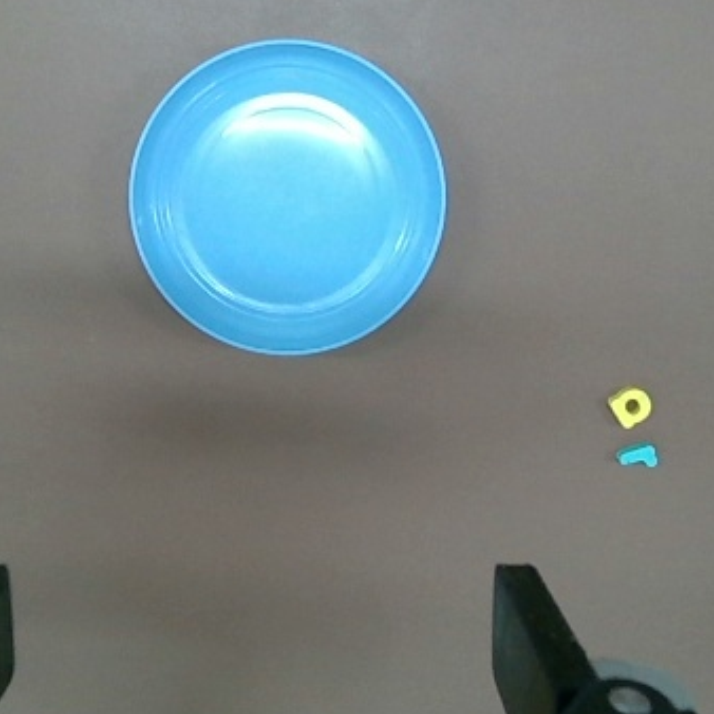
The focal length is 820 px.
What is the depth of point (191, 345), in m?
0.551
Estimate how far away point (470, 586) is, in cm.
58.6
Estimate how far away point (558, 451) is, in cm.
57.0
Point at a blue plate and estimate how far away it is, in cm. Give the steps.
Location: (288, 199)
Edge pixels: (129, 198), (446, 198)
Size in pixels = 446 - 129 = 317 px
True size ≈ 19.9 cm
Distance from the camera = focal length * true size / size in pixels = 820 * 19.9 / 317 = 51.5 cm
